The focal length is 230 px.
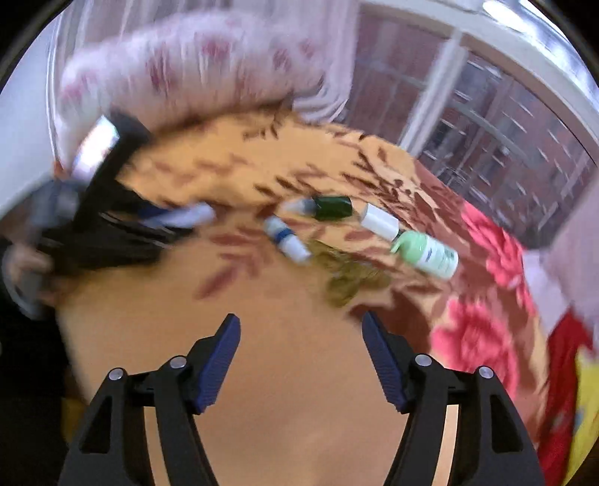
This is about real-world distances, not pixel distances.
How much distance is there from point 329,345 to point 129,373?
0.549 feet

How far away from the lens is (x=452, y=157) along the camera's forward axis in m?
0.489

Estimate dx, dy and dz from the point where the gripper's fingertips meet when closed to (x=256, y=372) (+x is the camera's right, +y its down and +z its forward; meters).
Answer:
(-0.033, 0.046, 0.022)

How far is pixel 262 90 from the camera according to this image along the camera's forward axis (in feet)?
1.372

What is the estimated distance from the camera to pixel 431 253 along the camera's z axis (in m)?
0.250

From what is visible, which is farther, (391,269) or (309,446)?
(391,269)

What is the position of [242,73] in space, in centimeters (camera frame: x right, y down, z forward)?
(-11.9, -37.7, 34.1)

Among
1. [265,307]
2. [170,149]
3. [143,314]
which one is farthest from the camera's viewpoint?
[170,149]

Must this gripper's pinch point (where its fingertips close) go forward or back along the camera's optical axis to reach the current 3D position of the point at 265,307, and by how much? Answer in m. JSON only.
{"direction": "forward", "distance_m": 0.072}

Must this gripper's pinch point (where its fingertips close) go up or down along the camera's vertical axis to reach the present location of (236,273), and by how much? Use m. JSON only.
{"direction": "up", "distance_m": 0.023}

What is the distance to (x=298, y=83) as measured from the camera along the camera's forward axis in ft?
1.553

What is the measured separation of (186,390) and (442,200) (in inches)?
20.58

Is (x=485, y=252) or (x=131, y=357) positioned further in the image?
(x=485, y=252)

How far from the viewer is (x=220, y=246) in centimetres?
23.2

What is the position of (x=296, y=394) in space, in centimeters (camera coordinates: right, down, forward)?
(-0.3, 10.1, 15.1)

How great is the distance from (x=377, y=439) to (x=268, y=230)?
235 mm

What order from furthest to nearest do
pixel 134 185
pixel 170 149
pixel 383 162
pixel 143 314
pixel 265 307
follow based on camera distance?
pixel 383 162 > pixel 170 149 > pixel 134 185 > pixel 265 307 > pixel 143 314

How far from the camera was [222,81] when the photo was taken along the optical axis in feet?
1.078

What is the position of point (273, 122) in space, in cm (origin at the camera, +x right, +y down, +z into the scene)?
(-6.5, -32.2, 46.6)

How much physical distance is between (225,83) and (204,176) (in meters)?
0.233

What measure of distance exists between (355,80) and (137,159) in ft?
2.052

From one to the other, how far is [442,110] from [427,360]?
22.10 inches

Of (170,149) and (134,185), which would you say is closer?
(134,185)

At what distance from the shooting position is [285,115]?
509mm

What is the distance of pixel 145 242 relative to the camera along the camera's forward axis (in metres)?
0.161

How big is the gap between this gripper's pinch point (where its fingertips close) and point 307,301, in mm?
93

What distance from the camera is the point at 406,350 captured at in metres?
0.081
